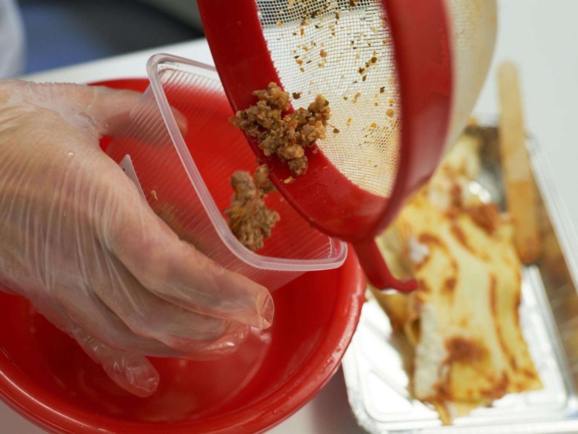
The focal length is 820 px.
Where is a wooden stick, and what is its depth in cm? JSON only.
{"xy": [516, 166], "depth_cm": 45.4}
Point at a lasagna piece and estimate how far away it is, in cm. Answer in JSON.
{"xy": [458, 291], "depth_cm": 41.7}
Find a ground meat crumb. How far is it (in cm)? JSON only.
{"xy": [284, 127], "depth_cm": 33.4}
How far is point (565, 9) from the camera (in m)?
0.567
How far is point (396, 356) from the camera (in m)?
0.409
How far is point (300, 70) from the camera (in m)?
0.352
